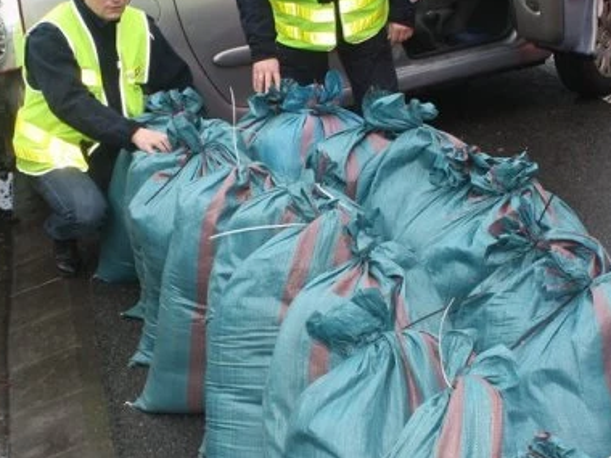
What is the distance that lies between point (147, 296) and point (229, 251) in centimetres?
85

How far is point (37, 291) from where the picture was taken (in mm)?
4638

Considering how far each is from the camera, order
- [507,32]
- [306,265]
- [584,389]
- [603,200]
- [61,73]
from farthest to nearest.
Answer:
[507,32]
[603,200]
[61,73]
[306,265]
[584,389]

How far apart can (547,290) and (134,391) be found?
1.69m

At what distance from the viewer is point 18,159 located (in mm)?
4492

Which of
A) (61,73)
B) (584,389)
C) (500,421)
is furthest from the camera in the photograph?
(61,73)

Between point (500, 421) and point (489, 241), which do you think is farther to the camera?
point (489, 241)

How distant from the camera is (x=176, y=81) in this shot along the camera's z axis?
15.1ft

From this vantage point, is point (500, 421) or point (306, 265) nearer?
point (500, 421)

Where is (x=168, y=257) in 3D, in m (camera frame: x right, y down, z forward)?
(-0.41, 0.09, 3.39)

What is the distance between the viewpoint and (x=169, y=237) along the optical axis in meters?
3.46

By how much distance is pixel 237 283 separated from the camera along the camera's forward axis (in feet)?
9.42

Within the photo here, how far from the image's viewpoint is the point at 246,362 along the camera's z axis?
2.86 m

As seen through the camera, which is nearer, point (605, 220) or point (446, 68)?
point (605, 220)

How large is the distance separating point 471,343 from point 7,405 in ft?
7.15

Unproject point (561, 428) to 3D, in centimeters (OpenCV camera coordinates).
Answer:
(49, 38, 227)

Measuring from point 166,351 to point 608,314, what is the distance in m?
1.47

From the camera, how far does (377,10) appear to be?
14.7 feet

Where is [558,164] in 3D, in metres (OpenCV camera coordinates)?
(1.21, -0.31, 5.58)

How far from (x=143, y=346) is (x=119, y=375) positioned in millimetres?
178

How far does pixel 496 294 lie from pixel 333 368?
50 cm

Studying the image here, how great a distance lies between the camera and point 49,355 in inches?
160

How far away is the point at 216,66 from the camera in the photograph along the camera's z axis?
5.26m
